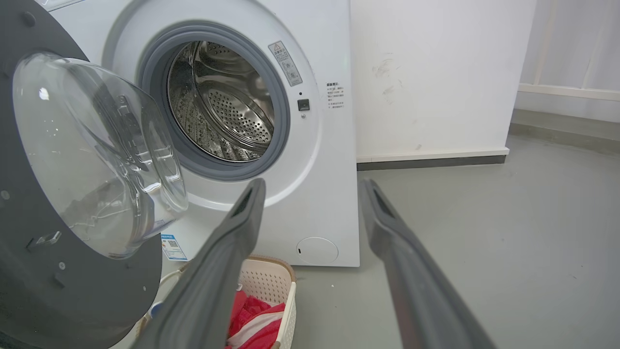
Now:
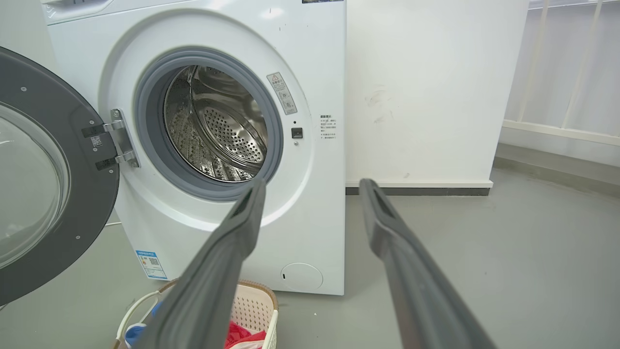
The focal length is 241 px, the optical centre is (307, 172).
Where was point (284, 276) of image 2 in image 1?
[299, 251]
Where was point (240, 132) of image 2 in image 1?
[246, 113]
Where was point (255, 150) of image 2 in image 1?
[263, 130]
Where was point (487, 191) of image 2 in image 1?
[503, 158]
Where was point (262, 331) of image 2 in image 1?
[282, 303]
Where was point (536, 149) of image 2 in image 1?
[554, 113]
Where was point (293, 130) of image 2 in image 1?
[300, 102]
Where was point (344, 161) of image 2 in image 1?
[353, 131]
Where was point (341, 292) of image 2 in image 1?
[357, 263]
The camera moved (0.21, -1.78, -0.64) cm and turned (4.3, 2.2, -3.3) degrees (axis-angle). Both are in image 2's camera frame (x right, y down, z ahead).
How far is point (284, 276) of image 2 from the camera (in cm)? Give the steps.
Match in image 1: (299, 251)
Lens distortion: small
Without the rotation = (299, 251) rotated by (-4.3, -2.2, 3.3) degrees = (284, 271)
Parallax in y = 271 - 276 = -5 px, too small to triangulate
Depth ~ 64.6 cm
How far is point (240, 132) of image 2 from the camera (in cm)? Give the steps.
Match in image 1: (246, 113)
Lens distortion: small
Without the rotation = (246, 113) rotated by (-4.3, -2.2, 3.3) degrees = (240, 128)
Parallax in y = 128 - 132 = -4 px, too small to triangulate
Depth ~ 90.6 cm
